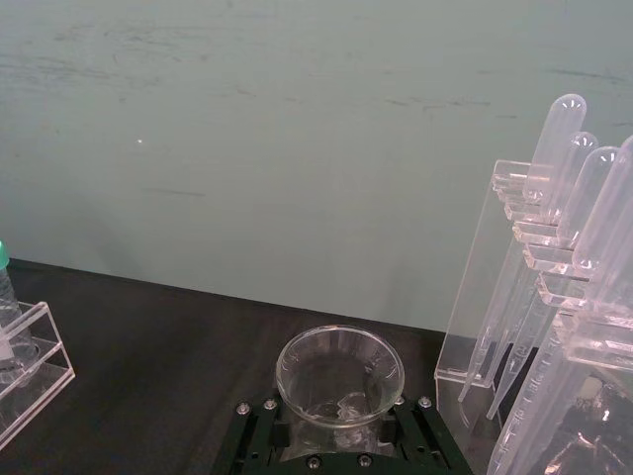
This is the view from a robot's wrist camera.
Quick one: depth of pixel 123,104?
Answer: Depth: 614 millimetres.
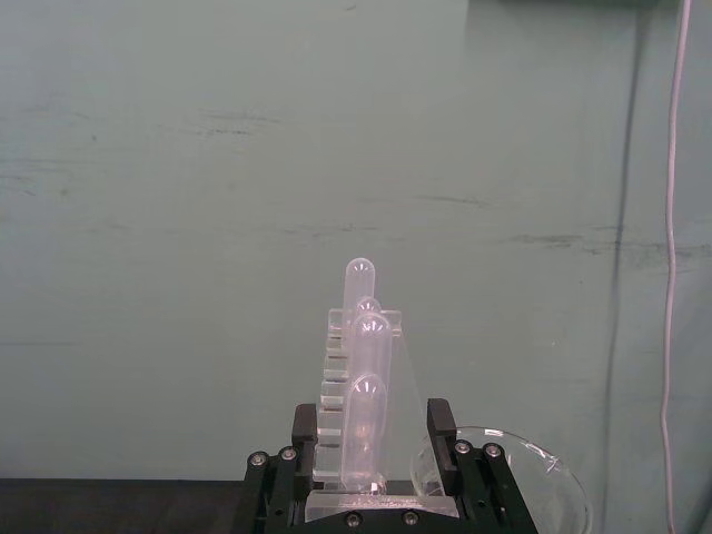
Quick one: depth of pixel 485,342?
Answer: Depth: 647 millimetres.
